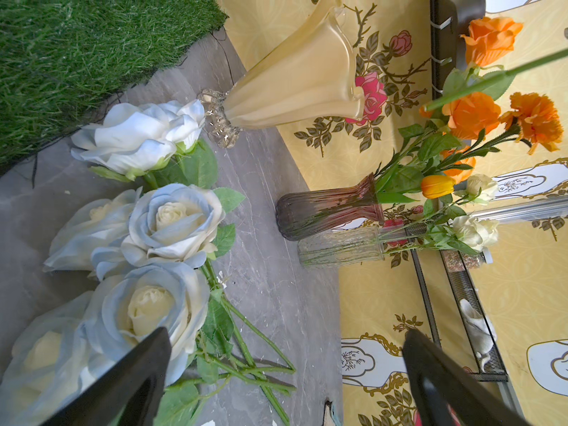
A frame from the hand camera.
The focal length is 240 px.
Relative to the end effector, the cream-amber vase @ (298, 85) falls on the right.
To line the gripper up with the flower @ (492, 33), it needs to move 27.2 cm to the right.
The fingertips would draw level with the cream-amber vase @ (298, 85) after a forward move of 27.1 cm.
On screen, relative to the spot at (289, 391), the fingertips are higher.
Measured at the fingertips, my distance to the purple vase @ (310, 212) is 41.5 cm.
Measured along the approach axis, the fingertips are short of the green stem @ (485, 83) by 30.9 cm.
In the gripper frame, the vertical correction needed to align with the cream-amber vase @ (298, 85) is 8.1 cm up.
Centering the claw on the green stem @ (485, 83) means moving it 28.6 cm to the right and 8.2 cm up.
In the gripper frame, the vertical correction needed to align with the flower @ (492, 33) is 13.7 cm up.
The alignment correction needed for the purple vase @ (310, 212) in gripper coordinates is 5.9 cm to the right and 14.9 cm down.
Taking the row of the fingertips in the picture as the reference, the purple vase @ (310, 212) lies above it.
